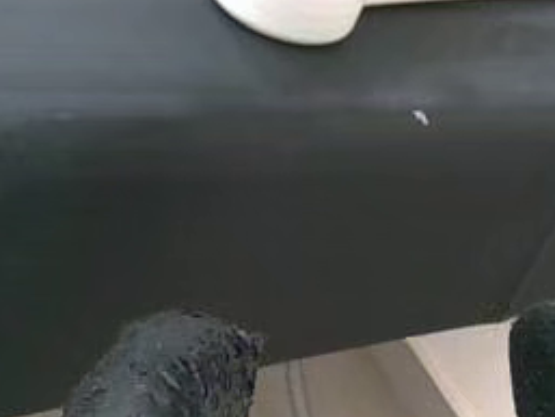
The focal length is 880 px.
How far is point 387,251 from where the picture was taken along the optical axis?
1.081ft

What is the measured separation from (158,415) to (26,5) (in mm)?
232

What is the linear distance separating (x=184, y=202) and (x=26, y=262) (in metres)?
0.049

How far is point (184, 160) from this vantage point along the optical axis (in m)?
0.262

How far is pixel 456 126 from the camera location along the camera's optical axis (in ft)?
1.008

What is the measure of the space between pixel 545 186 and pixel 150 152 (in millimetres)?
169

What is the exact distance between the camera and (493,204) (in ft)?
1.114

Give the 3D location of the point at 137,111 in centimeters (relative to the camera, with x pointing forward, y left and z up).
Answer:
(25.6, 4.0, 2.7)

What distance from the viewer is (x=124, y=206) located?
10.27 inches

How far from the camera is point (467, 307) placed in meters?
0.381

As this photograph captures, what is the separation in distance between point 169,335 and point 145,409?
15 mm

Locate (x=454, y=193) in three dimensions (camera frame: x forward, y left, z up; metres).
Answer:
(0.324, -0.066, 0.005)

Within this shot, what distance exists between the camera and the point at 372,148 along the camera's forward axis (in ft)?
0.956

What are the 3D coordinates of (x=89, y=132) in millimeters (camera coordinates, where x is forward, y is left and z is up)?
(249, 52, 21)

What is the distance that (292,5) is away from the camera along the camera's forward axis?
0.942 feet

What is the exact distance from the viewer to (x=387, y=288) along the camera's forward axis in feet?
1.132

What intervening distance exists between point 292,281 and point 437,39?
110 millimetres
